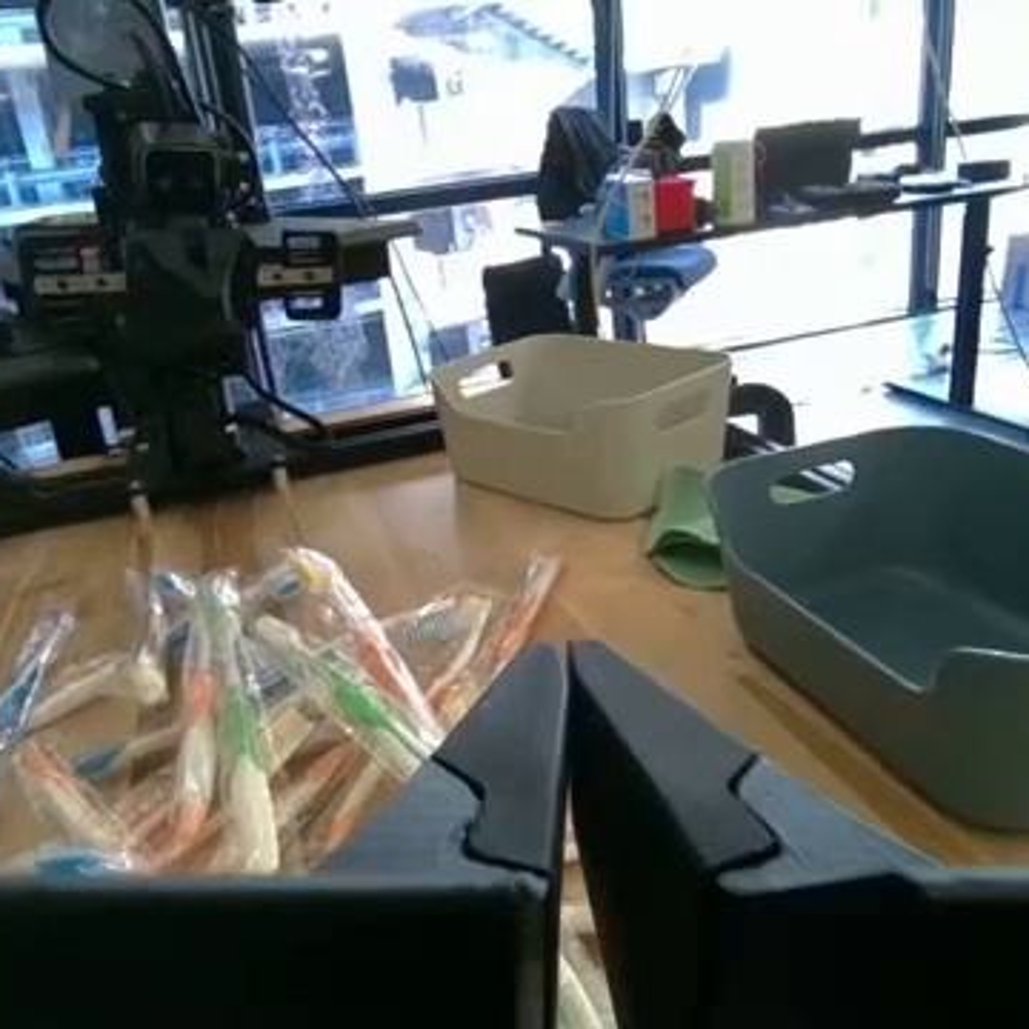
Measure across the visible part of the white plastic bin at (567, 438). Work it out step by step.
True size ≈ 20.1 cm
Edges: (437, 410), (721, 442)
Size in the image = √((721 - 437)² + (442 - 410)²) = 286 px
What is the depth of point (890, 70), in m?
3.959
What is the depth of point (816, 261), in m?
4.208
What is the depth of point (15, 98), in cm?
325.3
